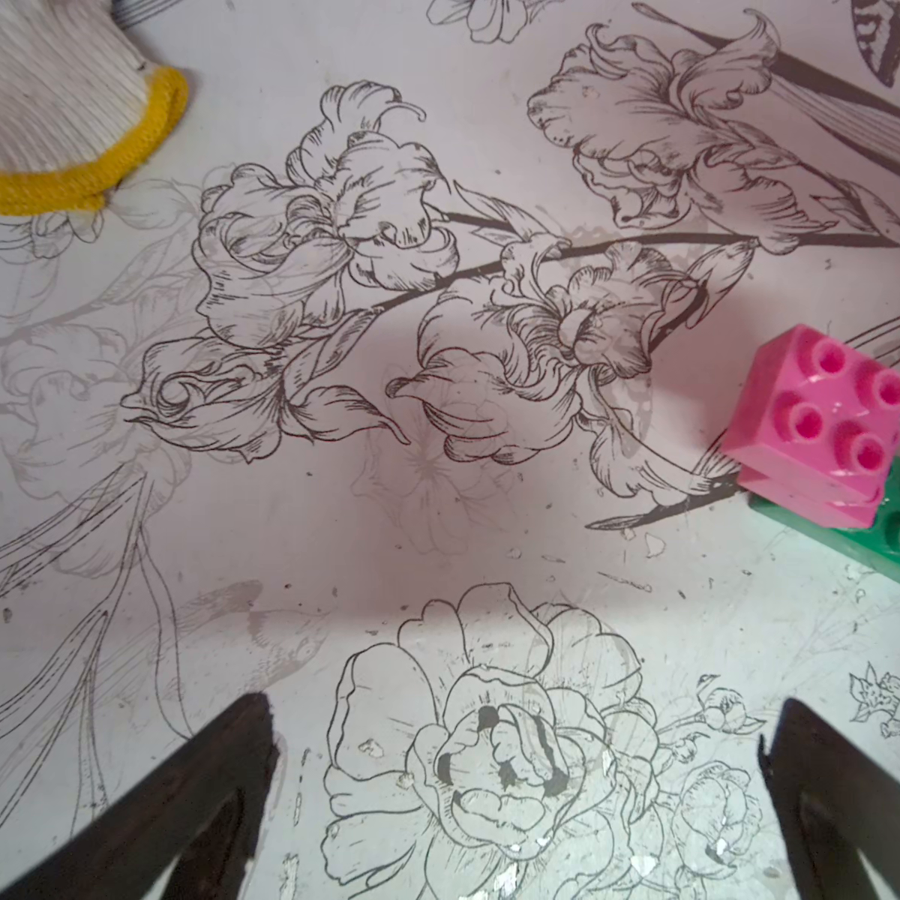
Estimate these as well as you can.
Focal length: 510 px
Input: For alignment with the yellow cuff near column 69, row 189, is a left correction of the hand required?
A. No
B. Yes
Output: B. Yes
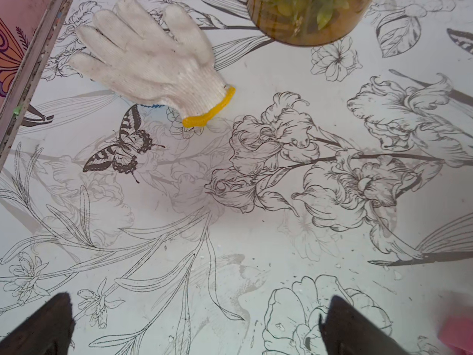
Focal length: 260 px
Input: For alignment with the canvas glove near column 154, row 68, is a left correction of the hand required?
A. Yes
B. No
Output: A. Yes
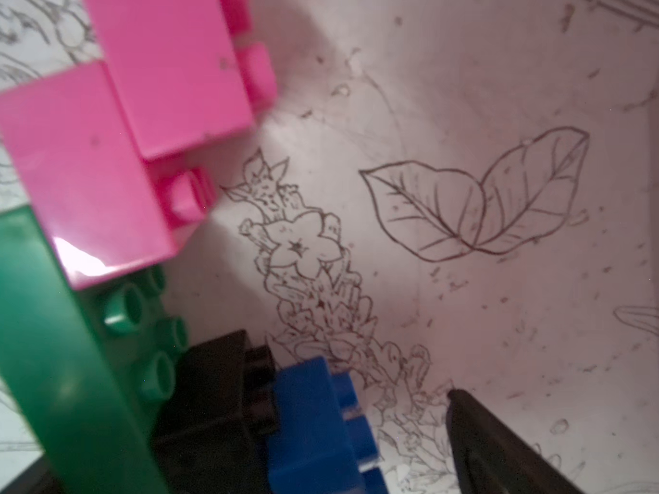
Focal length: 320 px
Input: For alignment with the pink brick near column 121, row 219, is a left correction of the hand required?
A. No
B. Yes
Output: B. Yes
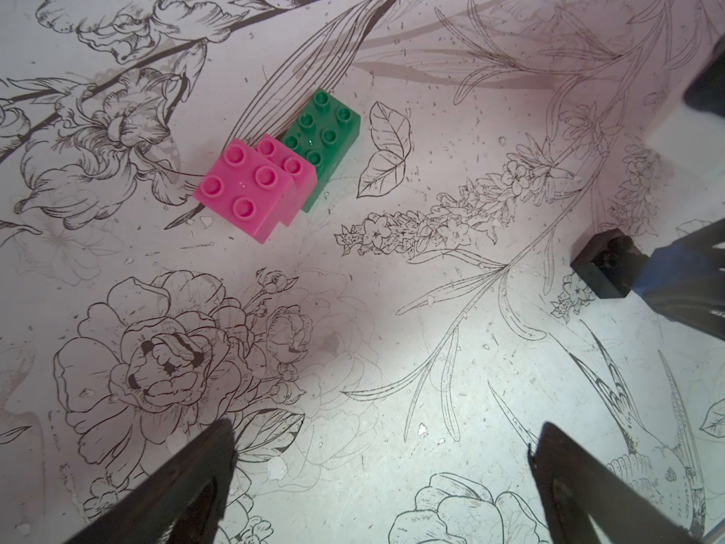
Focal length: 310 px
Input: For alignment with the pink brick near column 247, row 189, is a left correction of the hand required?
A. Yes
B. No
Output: A. Yes
